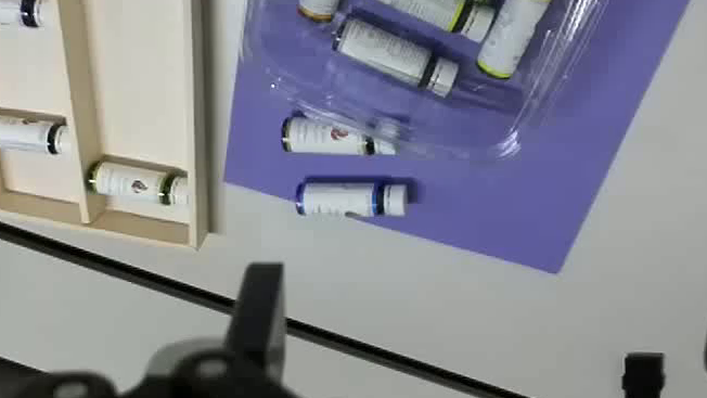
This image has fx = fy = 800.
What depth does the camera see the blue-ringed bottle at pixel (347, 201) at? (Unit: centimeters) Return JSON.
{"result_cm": 55.6}

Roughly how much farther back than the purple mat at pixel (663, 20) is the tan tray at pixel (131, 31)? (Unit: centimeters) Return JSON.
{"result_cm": 7.4}

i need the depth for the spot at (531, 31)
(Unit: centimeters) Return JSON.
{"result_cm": 46.9}

